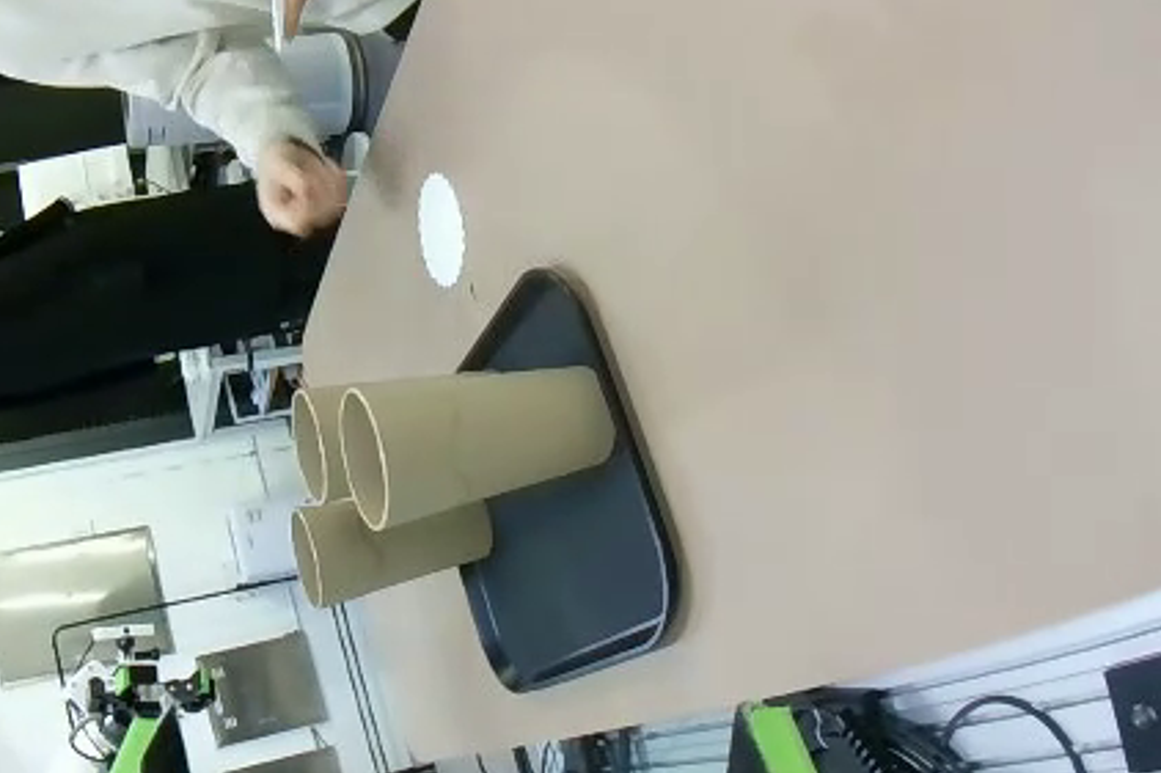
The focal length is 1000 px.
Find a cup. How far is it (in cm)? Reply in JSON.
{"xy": [430, 444], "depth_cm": 56.5}
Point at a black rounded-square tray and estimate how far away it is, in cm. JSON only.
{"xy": [573, 595], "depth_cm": 71.8}
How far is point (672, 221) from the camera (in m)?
0.53
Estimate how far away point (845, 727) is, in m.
0.63
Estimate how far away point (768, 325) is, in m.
0.47
